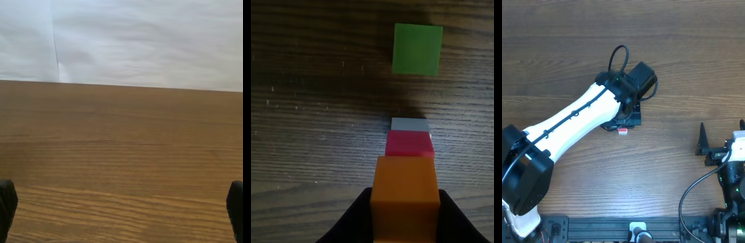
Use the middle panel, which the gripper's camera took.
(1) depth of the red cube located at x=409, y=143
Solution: 12.5cm
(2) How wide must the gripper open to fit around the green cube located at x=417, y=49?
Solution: 2.6cm
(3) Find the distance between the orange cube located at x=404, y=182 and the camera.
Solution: 8.8cm
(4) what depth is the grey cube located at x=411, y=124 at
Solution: 15.3cm
